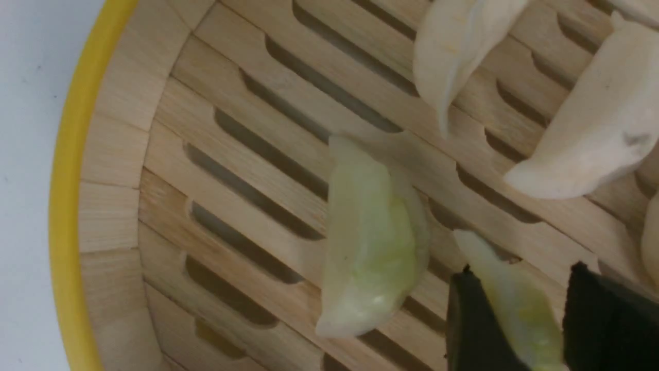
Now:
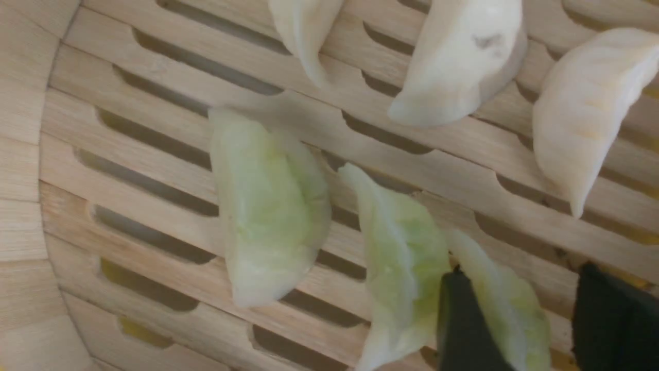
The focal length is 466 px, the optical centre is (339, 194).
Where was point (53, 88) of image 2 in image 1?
[175, 78]
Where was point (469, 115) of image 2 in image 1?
[583, 196]
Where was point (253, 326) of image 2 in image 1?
[325, 355]
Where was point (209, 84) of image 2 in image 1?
[331, 109]
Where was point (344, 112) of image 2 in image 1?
[458, 165]
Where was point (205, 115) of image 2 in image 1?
[323, 141]
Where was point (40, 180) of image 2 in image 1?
[144, 167]
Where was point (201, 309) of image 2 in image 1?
[280, 329]
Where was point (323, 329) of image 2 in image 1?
out of view
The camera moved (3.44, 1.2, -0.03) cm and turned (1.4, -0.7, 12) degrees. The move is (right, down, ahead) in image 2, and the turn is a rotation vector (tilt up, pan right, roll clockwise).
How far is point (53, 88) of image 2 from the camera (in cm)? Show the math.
In image 1: (175, 78)
Lens distortion: small
Without the rotation = (175, 78) rotated by (-1.4, 0.7, -12) degrees = (163, 126)
Shift in x = 163 − 53 = 110 px
Pixels from centre = 163 − 339 = -176 px
Depth = (focal length × move right − pixels from centre × move ahead) / shift = (466 × 3.44 − (-176) × (-0.03)) / 110 = (1603.04 − 5.28) / 110 = 1597.76 / 110 = 14.5 cm
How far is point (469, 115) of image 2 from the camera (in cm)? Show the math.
In image 1: (583, 196)
Lens distortion: small
Without the rotation = (583, 196) rotated by (-1.4, 0.7, -12) degrees = (586, 156)
Shift in x = 586 − 469 = 117 px
Pixels from centre = 586 − 339 = 247 px
Depth = (focal length × move right − pixels from centre × move ahead) / shift = (466 × 3.44 − 247 × (-0.03)) / 117 = (1603.04 − (-7.41)) / 117 = 1610.45 / 117 = 13.8 cm
